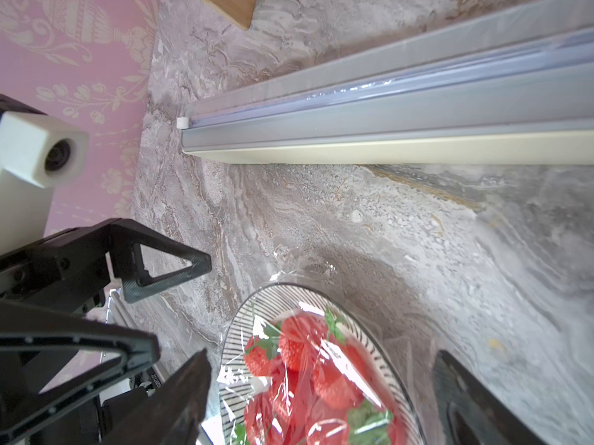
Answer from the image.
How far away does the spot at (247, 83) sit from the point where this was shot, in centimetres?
32.6 centimetres.
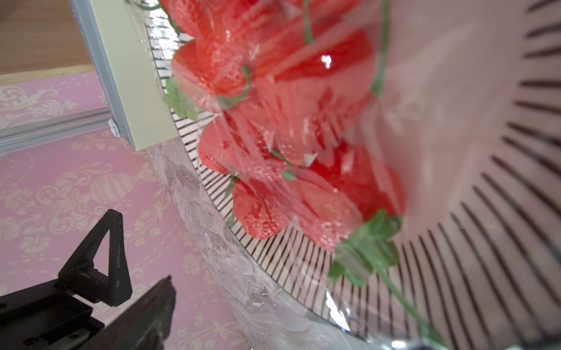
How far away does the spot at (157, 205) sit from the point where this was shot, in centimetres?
63.3 centimetres.
